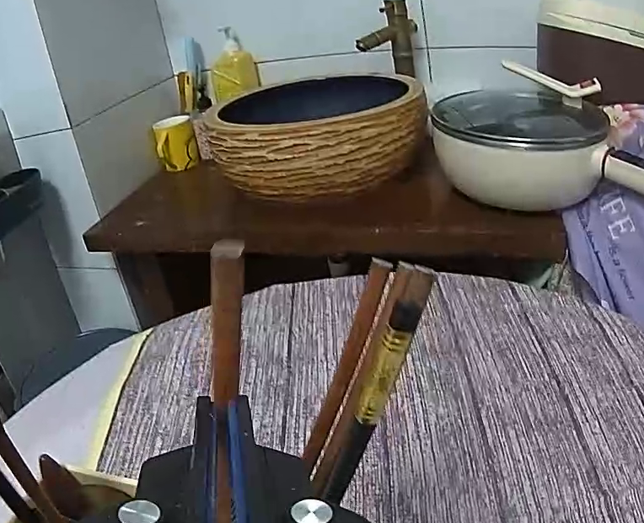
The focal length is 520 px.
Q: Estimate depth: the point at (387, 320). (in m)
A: 0.156m
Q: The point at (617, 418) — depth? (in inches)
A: 15.0in
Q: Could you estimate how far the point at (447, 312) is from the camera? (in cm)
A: 54.2cm
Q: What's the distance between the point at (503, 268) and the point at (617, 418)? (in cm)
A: 36.4cm
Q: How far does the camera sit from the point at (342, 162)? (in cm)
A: 74.4cm
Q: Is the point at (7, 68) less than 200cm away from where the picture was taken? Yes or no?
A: yes
